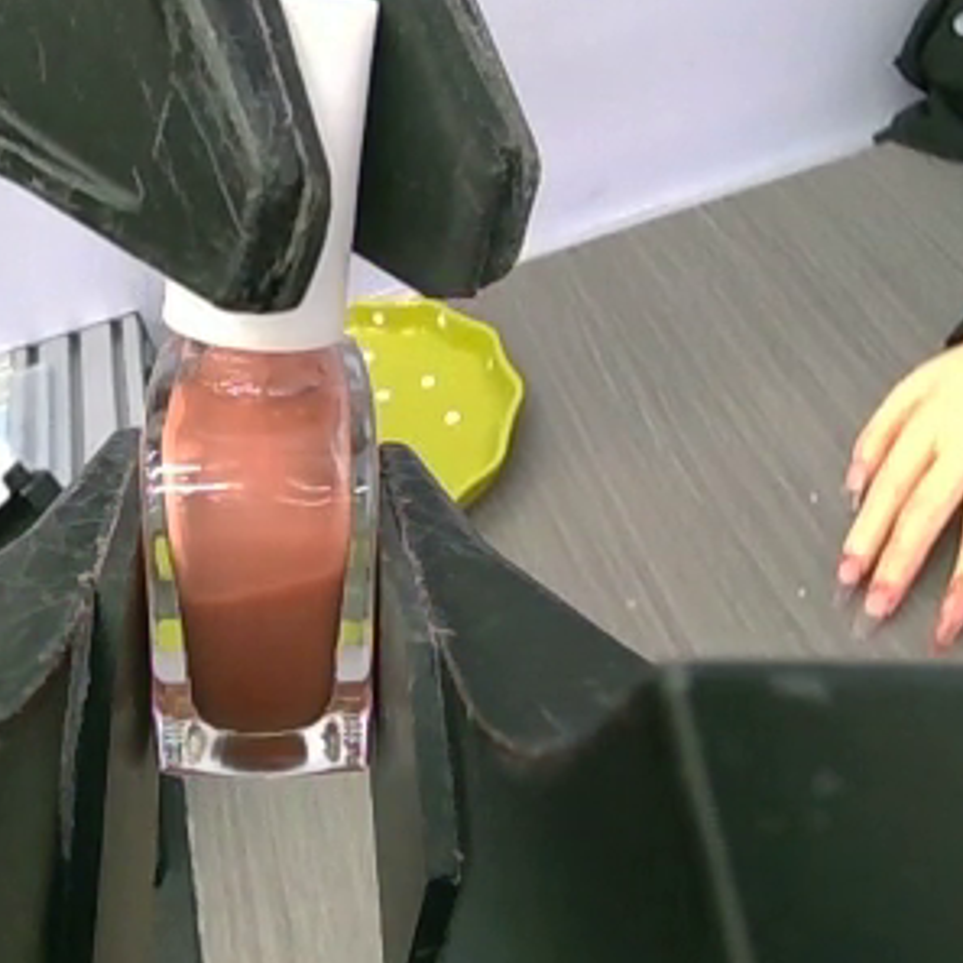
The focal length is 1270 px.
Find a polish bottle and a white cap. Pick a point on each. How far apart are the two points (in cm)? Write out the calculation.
Polish bottle: pixel (261, 442), depth ≈ 10.7 cm
White cap: pixel (332, 27), depth ≈ 10.4 cm
Difference in the image plane ≈ 3.5 cm
Depth difference = 10.7 − 10.4 = 0.3 cm
Total distance = √(difference in the image plane² + depth difference²) = √(3.5² + 0.3²) = 3.5 cm
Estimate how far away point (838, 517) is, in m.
0.578
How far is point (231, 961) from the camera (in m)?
0.497
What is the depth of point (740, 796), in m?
0.037
